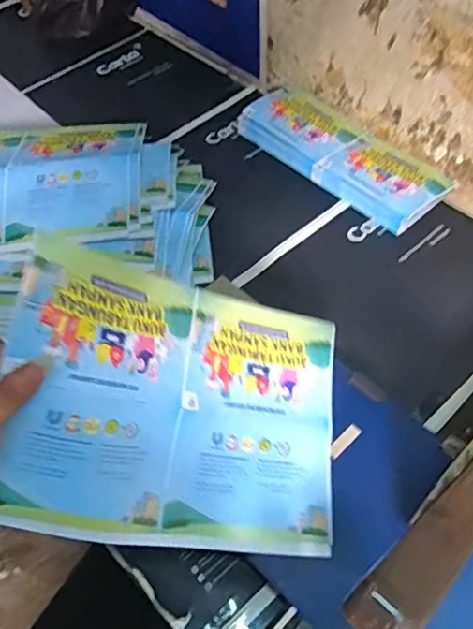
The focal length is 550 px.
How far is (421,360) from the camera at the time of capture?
60.3 centimetres

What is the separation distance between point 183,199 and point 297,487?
1.263 ft

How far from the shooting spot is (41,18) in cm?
104.9

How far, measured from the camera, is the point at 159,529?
1.469 feet

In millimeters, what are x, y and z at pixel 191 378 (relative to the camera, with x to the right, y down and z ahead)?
(-39, 57, 478)

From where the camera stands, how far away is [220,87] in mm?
932

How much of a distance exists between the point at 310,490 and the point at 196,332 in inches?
6.95

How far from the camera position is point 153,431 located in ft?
1.477

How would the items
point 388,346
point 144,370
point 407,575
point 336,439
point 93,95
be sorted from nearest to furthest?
point 407,575 → point 144,370 → point 336,439 → point 388,346 → point 93,95

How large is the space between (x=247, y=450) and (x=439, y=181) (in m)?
0.461

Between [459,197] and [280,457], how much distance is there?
47.2 centimetres

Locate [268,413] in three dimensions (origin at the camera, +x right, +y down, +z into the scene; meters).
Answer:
(0.030, 0.093, 0.508)

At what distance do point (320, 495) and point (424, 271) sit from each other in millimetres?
330

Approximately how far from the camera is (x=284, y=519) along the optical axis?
47.3cm

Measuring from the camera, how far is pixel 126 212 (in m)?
0.657

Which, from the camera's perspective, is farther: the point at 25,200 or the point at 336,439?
the point at 25,200

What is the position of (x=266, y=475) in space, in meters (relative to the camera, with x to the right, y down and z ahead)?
(0.027, 0.147, 0.488)

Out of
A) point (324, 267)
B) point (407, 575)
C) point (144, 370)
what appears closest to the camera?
point (407, 575)

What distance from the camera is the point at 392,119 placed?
0.776 m

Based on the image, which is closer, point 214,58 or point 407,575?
point 407,575

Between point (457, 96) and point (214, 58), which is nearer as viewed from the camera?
point (457, 96)

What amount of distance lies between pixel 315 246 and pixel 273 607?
43.2 cm

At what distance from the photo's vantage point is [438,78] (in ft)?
2.252
